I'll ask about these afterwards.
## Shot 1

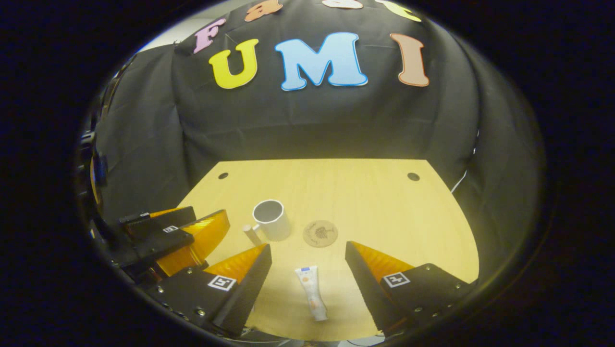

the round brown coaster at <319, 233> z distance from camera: 14 inches
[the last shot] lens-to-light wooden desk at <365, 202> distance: 17 inches
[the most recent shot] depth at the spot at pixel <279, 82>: 21 inches
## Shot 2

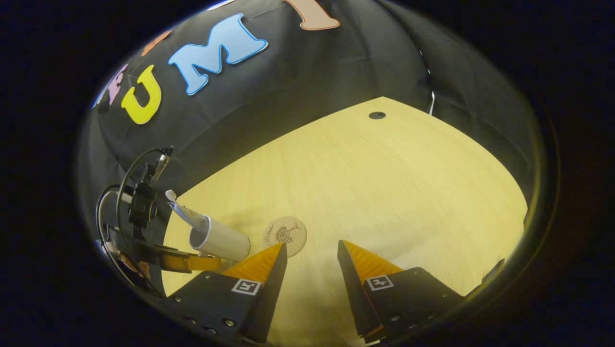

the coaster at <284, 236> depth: 9 inches
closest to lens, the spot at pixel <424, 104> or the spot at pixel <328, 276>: the spot at pixel <328, 276>
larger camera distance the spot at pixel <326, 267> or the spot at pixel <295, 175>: the spot at pixel <295, 175>
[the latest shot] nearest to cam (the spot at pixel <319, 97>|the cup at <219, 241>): the cup at <219, 241>
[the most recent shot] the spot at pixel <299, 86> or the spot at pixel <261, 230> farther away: the spot at pixel <299, 86>
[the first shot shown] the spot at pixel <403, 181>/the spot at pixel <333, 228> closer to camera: the spot at pixel <333, 228>
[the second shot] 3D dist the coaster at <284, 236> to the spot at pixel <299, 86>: 20 inches
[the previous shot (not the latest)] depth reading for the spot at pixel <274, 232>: 13 inches
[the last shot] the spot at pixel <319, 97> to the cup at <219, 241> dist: 22 inches
